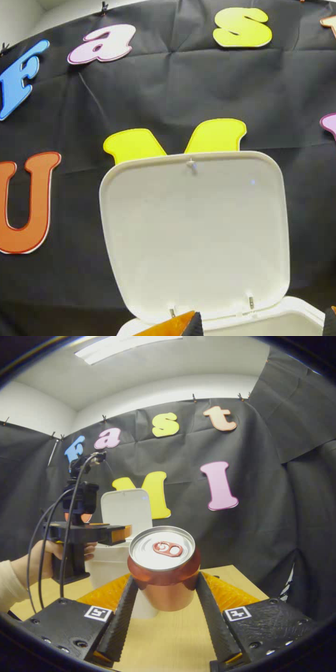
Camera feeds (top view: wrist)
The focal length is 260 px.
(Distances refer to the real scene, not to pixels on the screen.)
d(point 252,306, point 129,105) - 57 cm.
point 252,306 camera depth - 21 cm.
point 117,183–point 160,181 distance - 4 cm.
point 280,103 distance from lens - 61 cm.
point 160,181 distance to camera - 24 cm.
